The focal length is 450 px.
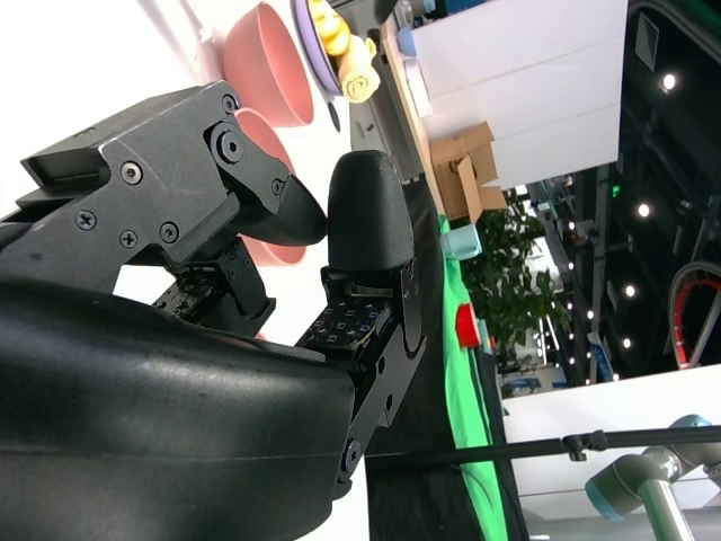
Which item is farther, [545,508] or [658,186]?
[658,186]

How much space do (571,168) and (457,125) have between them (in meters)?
0.716

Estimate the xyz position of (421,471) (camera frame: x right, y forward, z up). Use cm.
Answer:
(11.0, 83.2, -37.3)

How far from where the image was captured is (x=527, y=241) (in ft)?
13.108

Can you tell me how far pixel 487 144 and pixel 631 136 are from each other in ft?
8.751

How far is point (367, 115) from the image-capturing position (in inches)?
79.67

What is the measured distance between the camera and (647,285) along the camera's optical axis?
174.36 inches

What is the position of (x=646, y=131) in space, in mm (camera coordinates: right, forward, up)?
(2490, 3870, 1251)

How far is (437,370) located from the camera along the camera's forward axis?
3.014ft

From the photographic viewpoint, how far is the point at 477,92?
7.187 feet

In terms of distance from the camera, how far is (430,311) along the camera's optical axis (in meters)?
0.975

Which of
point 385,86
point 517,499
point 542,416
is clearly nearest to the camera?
point 517,499

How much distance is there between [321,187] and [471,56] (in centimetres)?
176.8

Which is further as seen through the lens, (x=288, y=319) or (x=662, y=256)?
(x=662, y=256)

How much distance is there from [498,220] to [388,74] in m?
2.285

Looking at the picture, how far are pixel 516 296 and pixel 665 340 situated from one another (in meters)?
1.822

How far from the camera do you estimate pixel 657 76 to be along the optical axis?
3543mm

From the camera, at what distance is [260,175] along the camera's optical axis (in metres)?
0.102

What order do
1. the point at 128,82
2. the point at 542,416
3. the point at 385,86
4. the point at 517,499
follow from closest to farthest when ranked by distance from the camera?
the point at 128,82 → the point at 517,499 → the point at 385,86 → the point at 542,416

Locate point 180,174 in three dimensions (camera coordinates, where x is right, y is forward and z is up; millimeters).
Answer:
(-35, 84, 19)

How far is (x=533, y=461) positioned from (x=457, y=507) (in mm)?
1649

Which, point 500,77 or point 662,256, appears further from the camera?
point 662,256

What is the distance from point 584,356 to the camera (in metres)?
4.719
